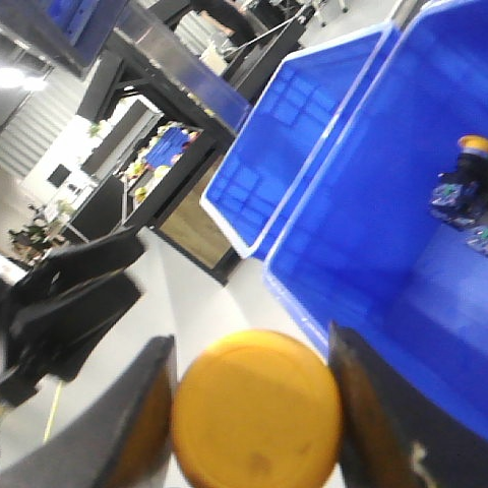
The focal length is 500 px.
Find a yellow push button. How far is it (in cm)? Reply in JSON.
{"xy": [256, 417], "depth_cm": 9.4}
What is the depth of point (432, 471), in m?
0.06
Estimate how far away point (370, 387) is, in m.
0.09
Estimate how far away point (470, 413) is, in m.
0.43
